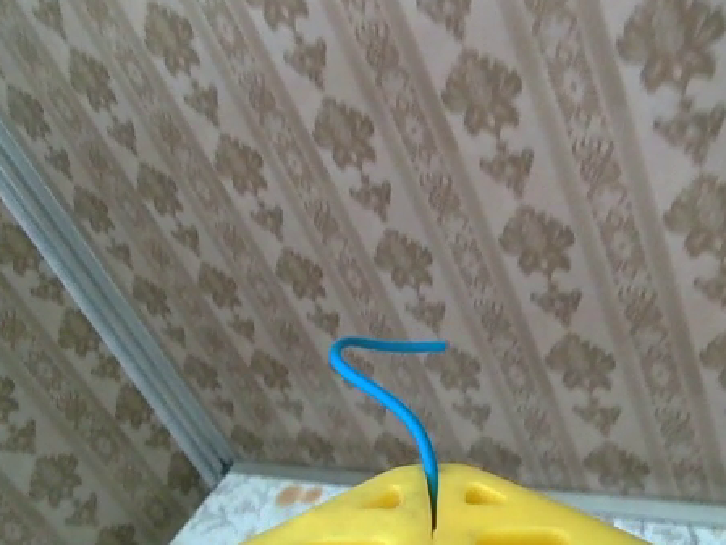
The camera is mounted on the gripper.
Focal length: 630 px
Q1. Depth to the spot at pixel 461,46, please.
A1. 18.3 inches

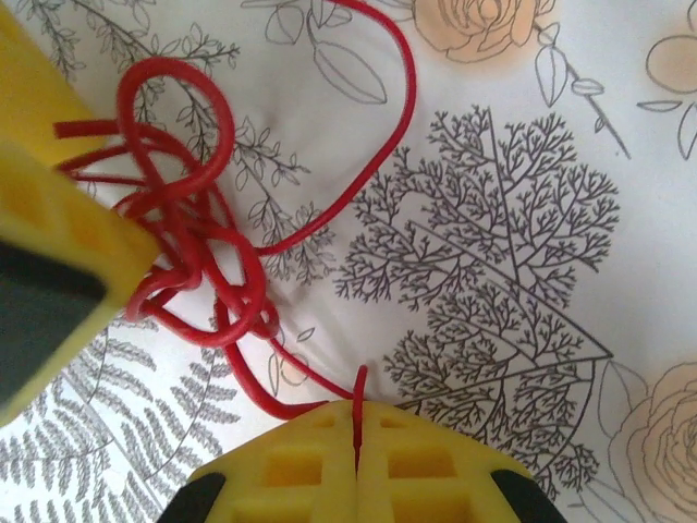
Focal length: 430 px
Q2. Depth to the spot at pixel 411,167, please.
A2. 3.6 inches

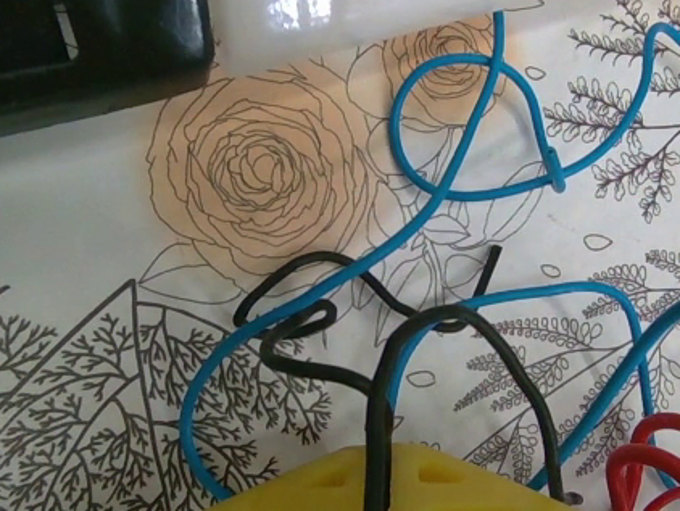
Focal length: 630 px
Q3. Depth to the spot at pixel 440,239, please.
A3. 4.6 inches

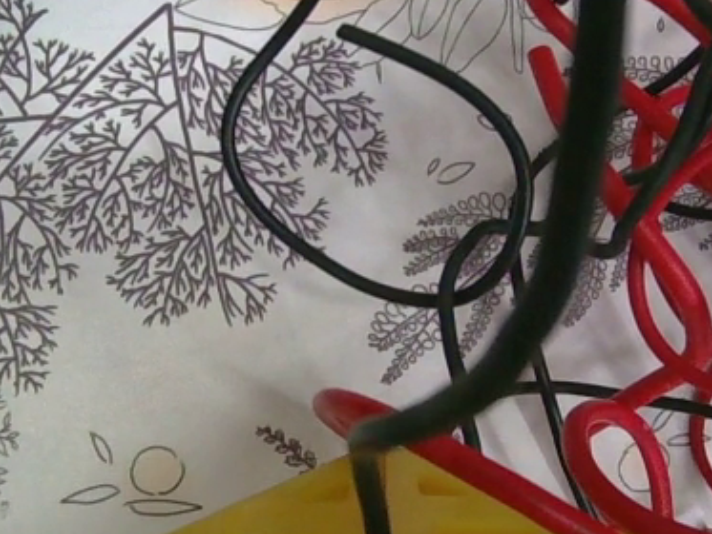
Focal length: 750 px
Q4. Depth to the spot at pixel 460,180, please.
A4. 4.4 inches

